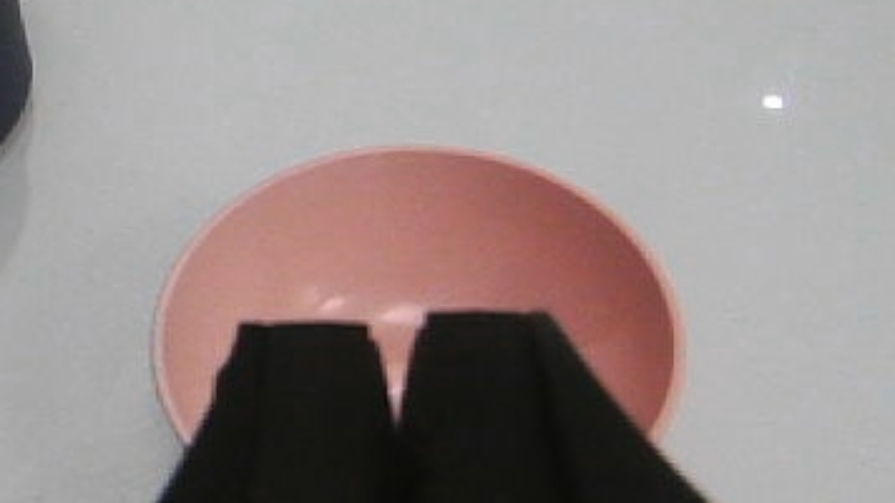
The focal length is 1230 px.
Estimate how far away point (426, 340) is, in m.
0.11
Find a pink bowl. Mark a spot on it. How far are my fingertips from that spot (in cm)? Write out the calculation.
Where the fingertips would meet: pixel (399, 416), depth ≈ 11.7 cm
Pink bowl: pixel (378, 237), depth ≈ 37.5 cm
Forward = object depth − fingertip depth = 37.5 − 11.7 = 25.8 cm
Right of the fingertips ≈ 0.0 cm
Down from the fingertips ≈ 1.7 cm
Distance = √(forward² + right² + down²) = √(25.8² + 0.0² + 1.7²) = 25.9 cm
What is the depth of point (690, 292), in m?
0.40
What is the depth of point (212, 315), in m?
0.34
